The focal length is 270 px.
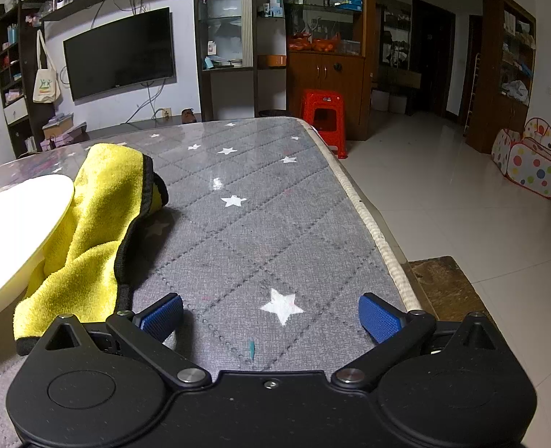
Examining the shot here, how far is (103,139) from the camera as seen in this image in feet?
1.535

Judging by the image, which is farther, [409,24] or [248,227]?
[409,24]

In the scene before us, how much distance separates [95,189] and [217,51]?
1.835 m

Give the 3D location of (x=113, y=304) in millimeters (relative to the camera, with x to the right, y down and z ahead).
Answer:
(-103, 51, 144)

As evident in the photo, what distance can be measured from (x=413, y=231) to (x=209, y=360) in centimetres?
145.6

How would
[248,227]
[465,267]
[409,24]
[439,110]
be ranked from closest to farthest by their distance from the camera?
[248,227] < [465,267] < [409,24] < [439,110]

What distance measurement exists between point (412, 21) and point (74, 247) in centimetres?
491.0

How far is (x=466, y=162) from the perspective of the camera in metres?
2.294

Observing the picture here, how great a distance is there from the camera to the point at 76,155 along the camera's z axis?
40.6cm

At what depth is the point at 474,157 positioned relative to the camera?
7.994 feet

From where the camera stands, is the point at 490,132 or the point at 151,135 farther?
the point at 490,132

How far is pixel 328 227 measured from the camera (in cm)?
22.1

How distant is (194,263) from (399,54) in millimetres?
4609

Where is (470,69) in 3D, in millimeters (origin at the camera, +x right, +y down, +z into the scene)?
(3215, -2541, 3035)

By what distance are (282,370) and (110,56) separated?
100.73 inches

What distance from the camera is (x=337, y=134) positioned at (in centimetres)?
194.3

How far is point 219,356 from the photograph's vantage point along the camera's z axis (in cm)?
12.9

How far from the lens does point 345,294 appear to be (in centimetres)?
16.4

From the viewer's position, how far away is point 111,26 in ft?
4.893

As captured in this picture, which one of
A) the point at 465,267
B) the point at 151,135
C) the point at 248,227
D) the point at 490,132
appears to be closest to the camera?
the point at 248,227

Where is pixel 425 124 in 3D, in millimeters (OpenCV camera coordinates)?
(2159, -1429, 3282)

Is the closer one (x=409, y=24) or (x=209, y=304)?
(x=209, y=304)

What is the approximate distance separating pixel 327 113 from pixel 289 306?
2.004m
